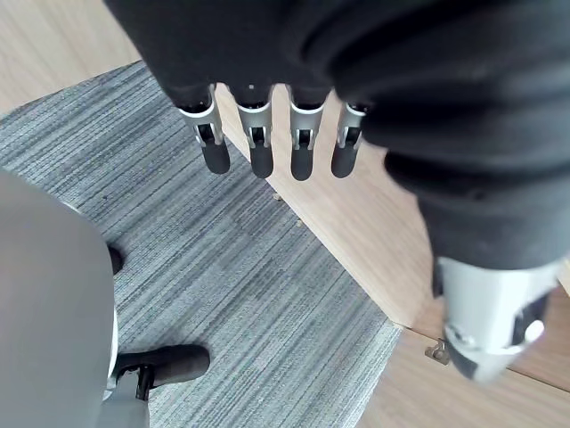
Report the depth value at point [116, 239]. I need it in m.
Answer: 0.526 meters
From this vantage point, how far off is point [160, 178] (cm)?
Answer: 56.2 centimeters
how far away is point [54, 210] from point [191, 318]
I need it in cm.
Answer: 45.5 centimeters
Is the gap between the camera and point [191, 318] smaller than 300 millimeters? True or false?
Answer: False
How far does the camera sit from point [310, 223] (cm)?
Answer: 63.9 centimeters
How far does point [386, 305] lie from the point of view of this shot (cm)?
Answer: 68.7 centimeters
